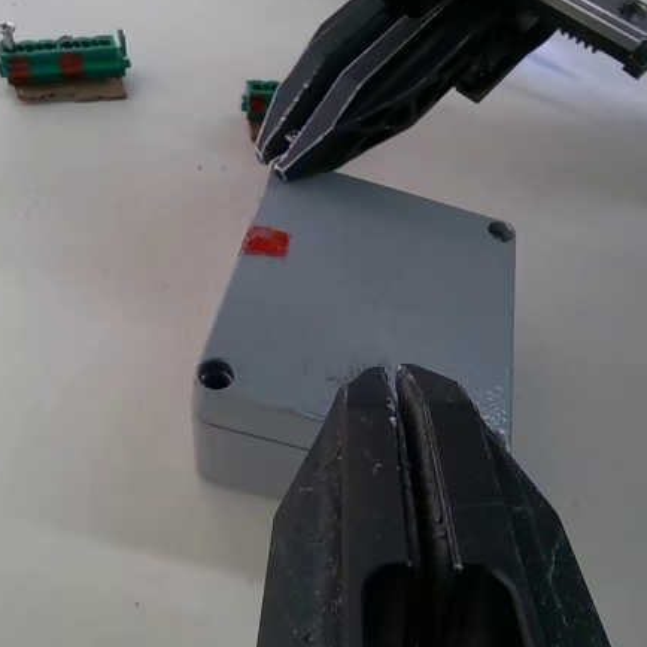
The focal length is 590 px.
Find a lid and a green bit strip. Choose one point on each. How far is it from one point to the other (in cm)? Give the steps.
Lid: at (374, 301), depth ≈ 14.1 cm
Green bit strip: at (66, 61), depth ≈ 22.6 cm
Offset across the image ≈ 15.2 cm
Depth offset = 22.6 − 14.1 = 8.5 cm
Total distance = √(offset across the image² + depth offset²) = √(15.2² + 8.5²) = 17.4 cm
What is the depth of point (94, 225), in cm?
20.3
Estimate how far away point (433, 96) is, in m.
0.16
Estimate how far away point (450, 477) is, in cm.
6.5
